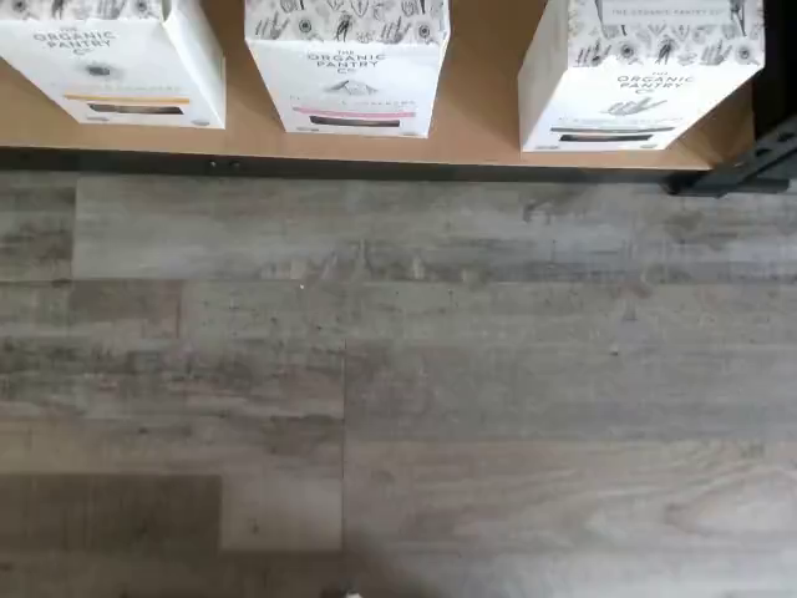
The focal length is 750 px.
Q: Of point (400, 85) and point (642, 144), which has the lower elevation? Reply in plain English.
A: Point (642, 144) is lower.
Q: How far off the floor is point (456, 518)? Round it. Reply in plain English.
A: Its height is 0 centimetres.
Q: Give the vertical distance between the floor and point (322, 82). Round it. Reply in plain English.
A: Its height is 19 centimetres.
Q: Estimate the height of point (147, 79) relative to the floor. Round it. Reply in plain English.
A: It's 17 centimetres up.
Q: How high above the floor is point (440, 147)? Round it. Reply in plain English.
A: Its height is 7 centimetres.
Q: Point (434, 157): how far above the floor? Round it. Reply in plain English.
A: Its height is 7 centimetres.
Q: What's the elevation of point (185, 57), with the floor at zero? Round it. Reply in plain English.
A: Its height is 20 centimetres.
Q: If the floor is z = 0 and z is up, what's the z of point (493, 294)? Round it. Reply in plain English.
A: It's 0 centimetres up.
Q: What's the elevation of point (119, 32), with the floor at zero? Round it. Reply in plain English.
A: It's 24 centimetres up.
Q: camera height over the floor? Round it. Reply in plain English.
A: It's 69 centimetres up.
